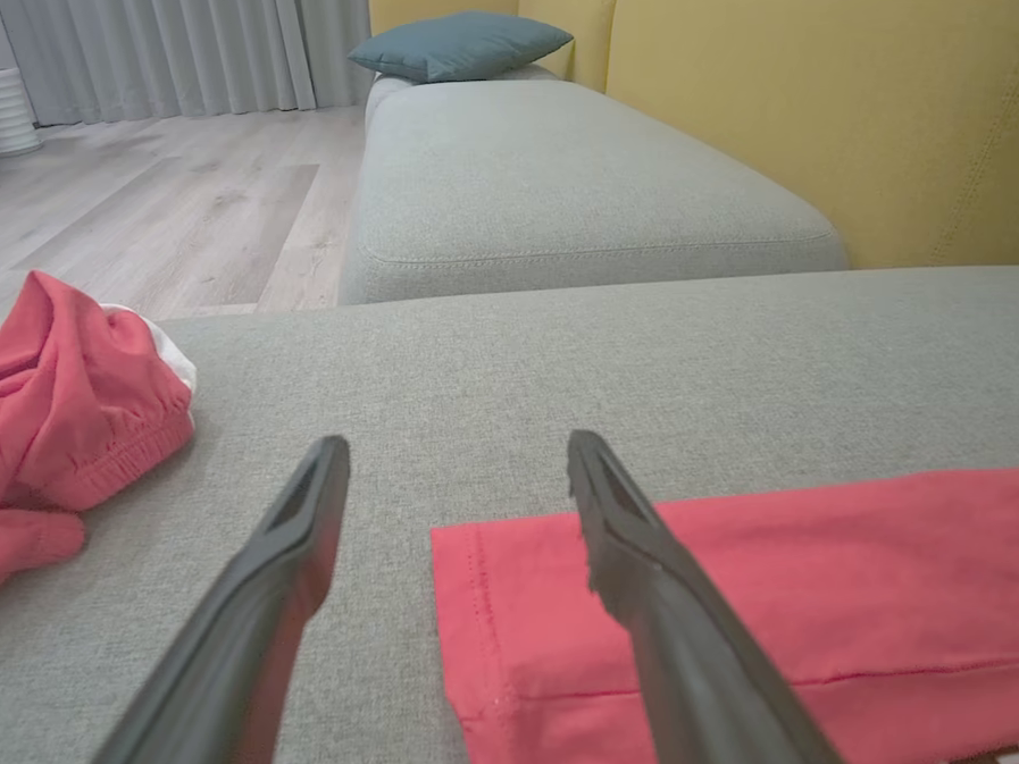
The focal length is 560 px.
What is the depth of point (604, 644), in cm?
16.0
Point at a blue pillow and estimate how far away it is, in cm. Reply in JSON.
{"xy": [469, 44], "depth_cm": 145.8}
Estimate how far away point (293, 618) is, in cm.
7.6
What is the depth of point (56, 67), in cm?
310.5
